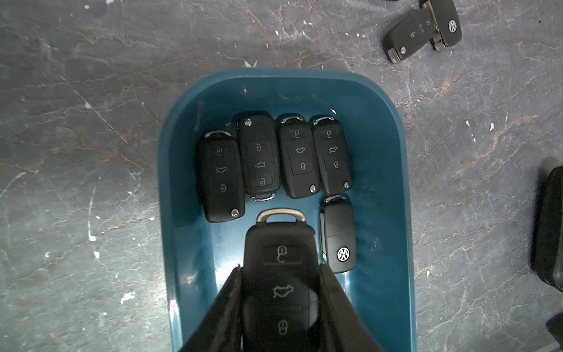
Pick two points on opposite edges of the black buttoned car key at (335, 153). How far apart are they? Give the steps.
Actual size ≈ 3.1 cm
Opposite edges: (317, 157), (348, 152)
Size in the image = sqrt((348 - 317)^2 + (157 - 152)^2) = 31 px
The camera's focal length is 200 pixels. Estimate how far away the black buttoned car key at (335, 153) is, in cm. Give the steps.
Depth = focal length * actual size / size in the image = 200 * 3.1 / 31 = 20.0 cm
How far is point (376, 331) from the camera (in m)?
0.179
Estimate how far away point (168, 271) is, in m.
0.109
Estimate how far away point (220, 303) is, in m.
0.070
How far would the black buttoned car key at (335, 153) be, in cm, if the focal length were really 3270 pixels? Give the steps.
Depth = focal length * actual size / size in the image = 3270 * 3.1 / 31 = 327.0 cm
